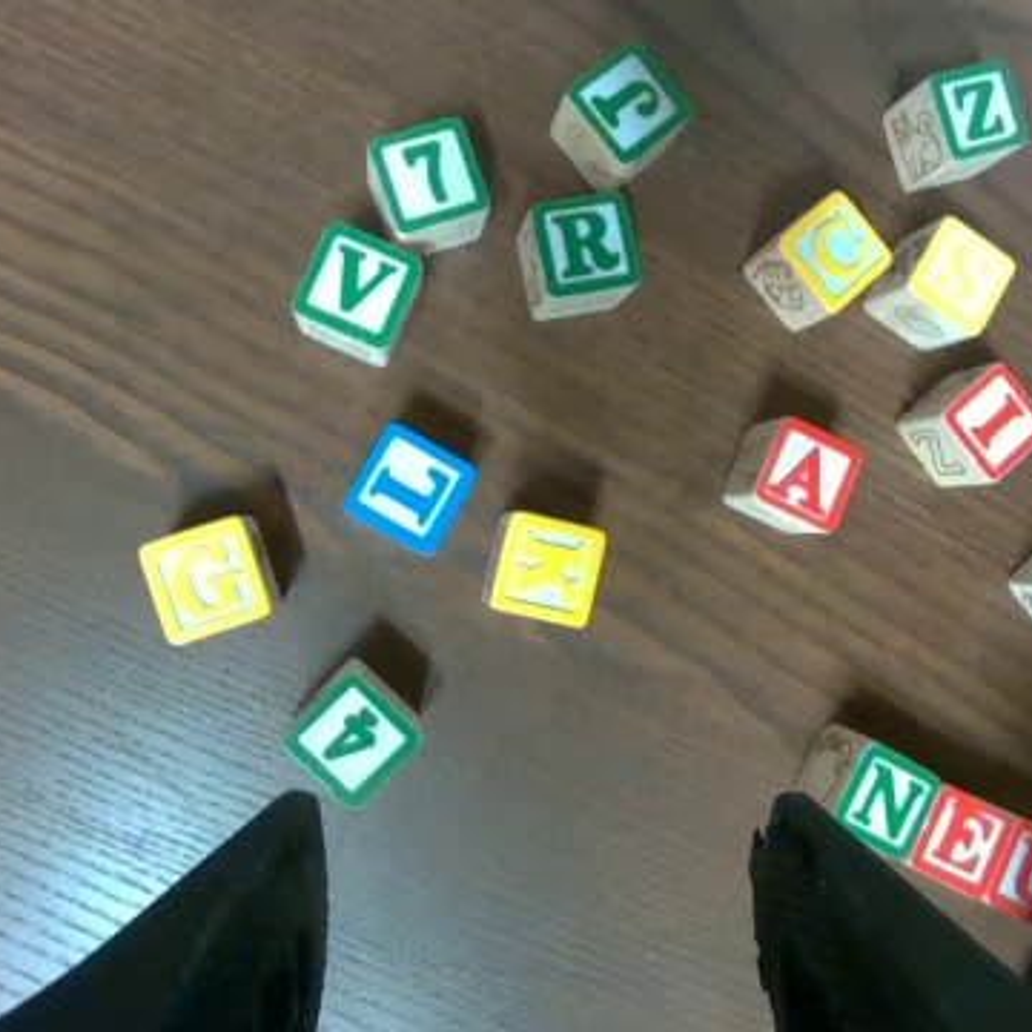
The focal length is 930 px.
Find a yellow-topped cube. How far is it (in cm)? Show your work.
Location: (933, 302)
Endpoints: (894, 255), (987, 317)
Span in pixels = sqrt((987 - 894)^2 + (317 - 255)^2) = 112 px
Physical span: about 3.6 cm
Depth = focal length * physical span / span in pixels = 930 * 3.6 / 112 = 29.9 cm
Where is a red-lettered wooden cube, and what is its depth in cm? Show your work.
Location: (792, 477)
Endpoints: (772, 526), (815, 429)
Span in pixels = sqrt((815 - 772)^2 + (526 - 429)^2) = 106 px
Physical span: about 3.3 cm
Depth = focal length * physical span / span in pixels = 930 * 3.3 / 106 = 29.0 cm
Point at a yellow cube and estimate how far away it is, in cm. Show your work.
Location: (204, 563)
Endpoints: (152, 598), (264, 561)
Span in pixels = sqrt((264 - 152)^2 + (598 - 561)^2) = 118 px
Physical span: about 3.3 cm
Depth = focal length * physical span / span in pixels = 930 * 3.3 / 118 = 26.0 cm
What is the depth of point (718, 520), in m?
0.320
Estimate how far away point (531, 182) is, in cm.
31.1
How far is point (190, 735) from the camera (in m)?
0.292
